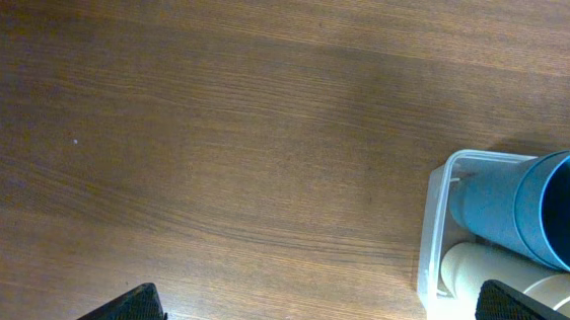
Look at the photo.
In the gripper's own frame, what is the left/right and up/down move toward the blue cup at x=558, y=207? 20.4cm right; 7.1cm down
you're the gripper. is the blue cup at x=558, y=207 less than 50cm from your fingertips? yes
